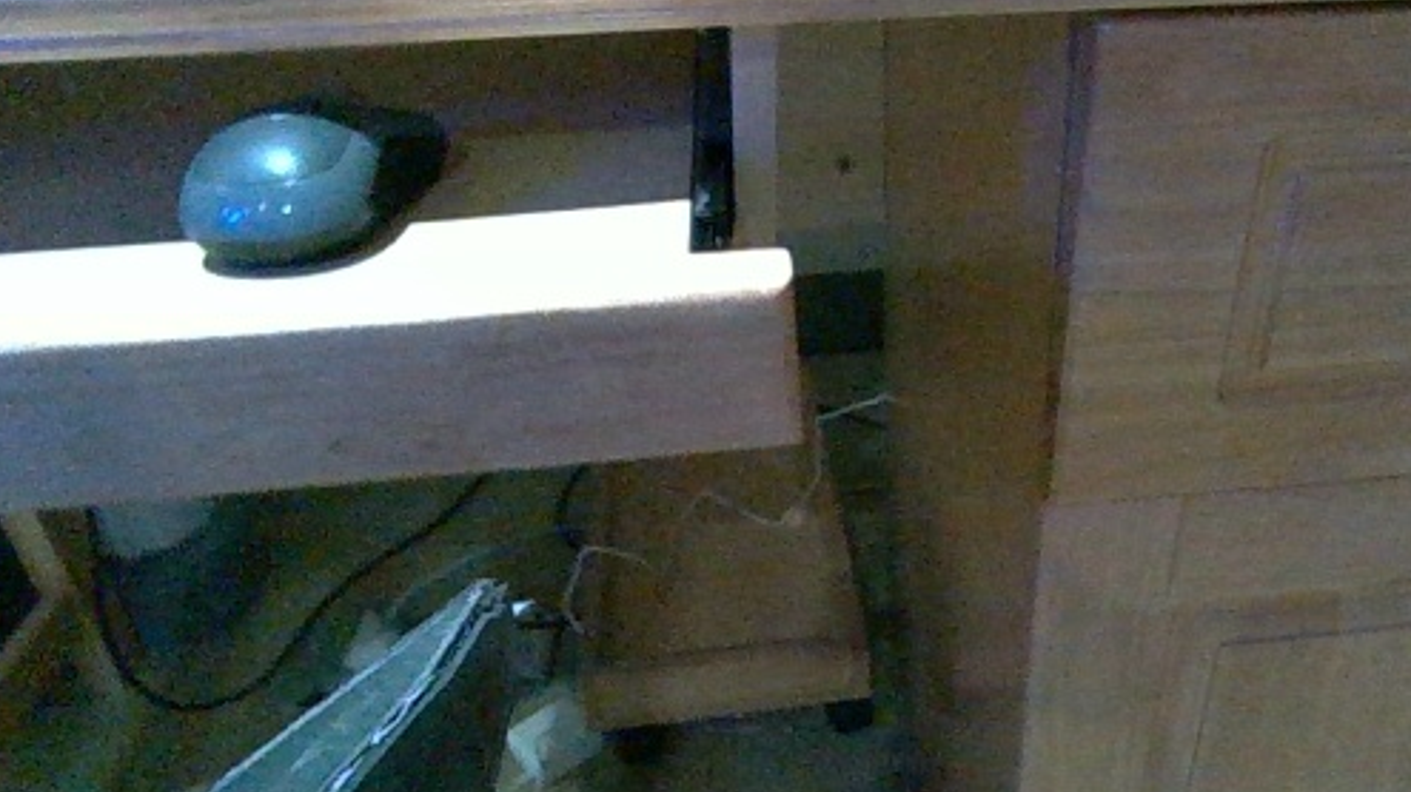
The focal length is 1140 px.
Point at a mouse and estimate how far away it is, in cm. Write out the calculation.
Position in the image: (295, 186)
Edge pixels: (181, 191), (438, 177)
Size in pixels = sqrt((438 - 181)**2 + (191 - 177)**2) = 257 px
Real size ~ 6.9 cm
Depth = focal length * real size / size in pixels = 1140 * 6.9 / 257 = 30.6 cm
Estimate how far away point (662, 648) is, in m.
0.917
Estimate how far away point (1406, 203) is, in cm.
39.6
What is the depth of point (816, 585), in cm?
97.0
